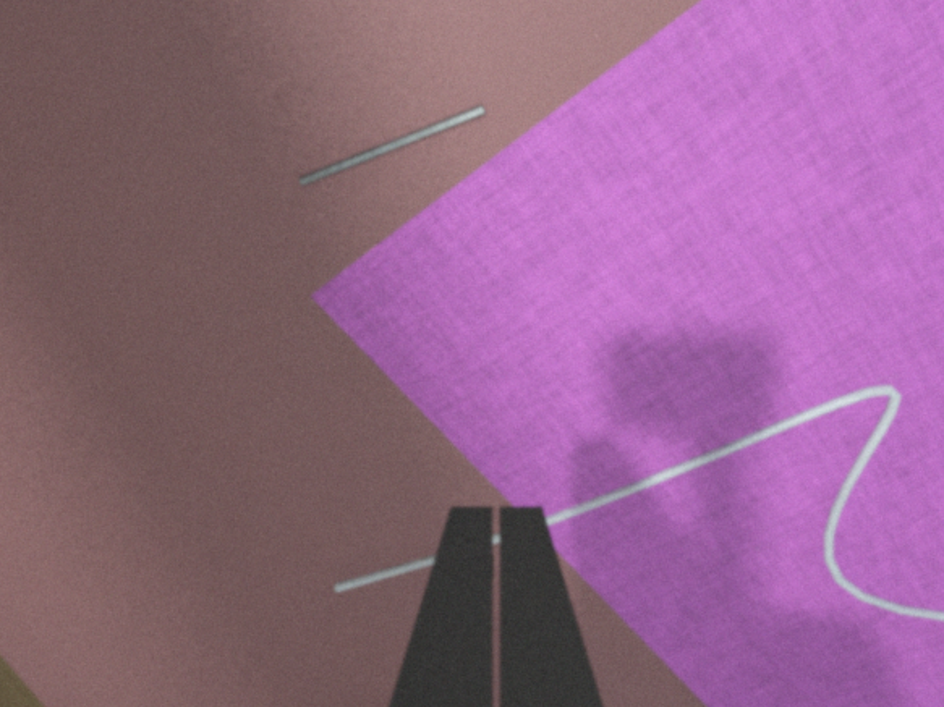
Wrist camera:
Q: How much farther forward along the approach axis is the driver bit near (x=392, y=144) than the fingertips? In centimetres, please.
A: approximately 16.7cm
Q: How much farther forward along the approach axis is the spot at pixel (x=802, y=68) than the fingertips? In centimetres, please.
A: approximately 16.6cm
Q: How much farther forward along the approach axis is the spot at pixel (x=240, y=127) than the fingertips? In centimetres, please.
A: approximately 17.2cm
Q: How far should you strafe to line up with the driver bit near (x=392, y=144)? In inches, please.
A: 1.4in to the left
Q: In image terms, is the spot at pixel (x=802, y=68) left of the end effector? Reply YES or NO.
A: NO
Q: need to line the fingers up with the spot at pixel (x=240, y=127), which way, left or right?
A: left
